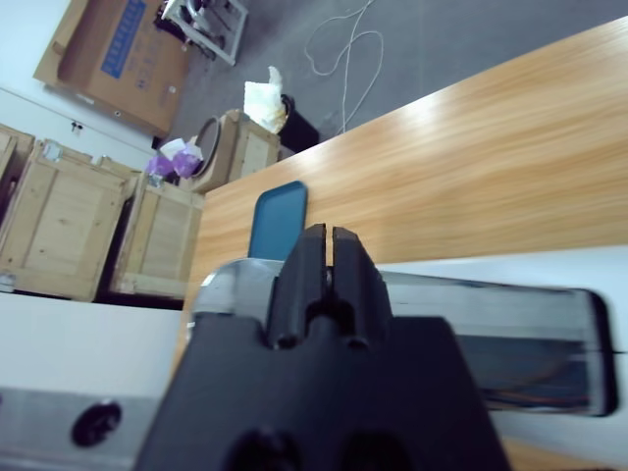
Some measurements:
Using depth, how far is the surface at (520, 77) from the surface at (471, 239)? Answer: 222 mm
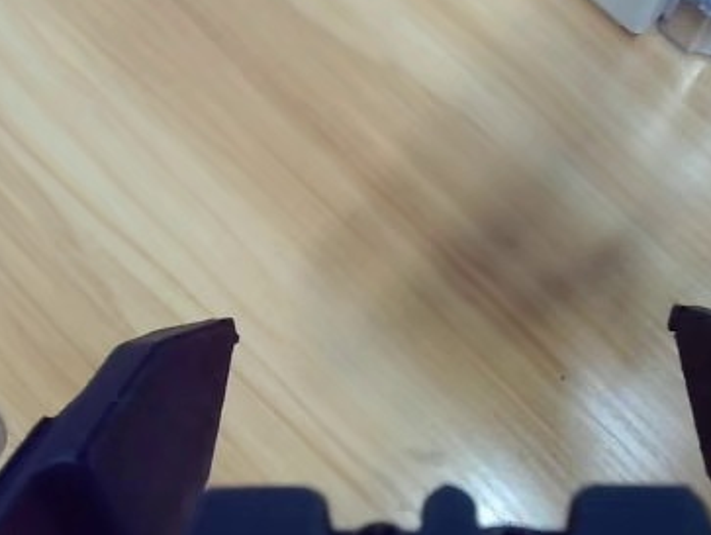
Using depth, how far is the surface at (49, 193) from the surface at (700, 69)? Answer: 243 mm
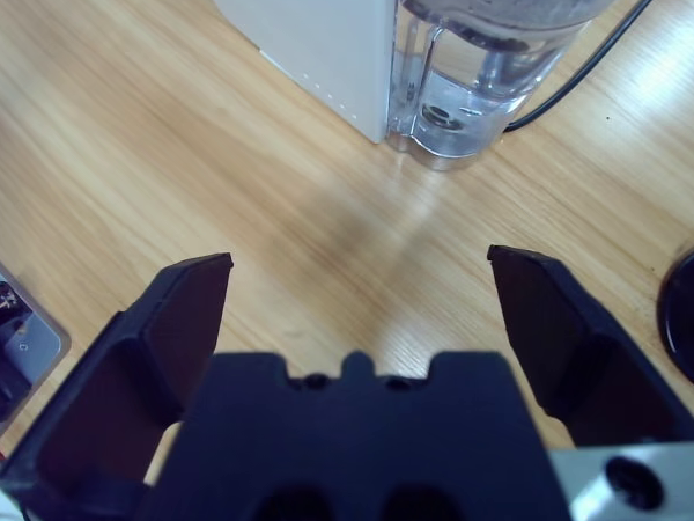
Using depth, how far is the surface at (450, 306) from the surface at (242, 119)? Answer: 218 mm
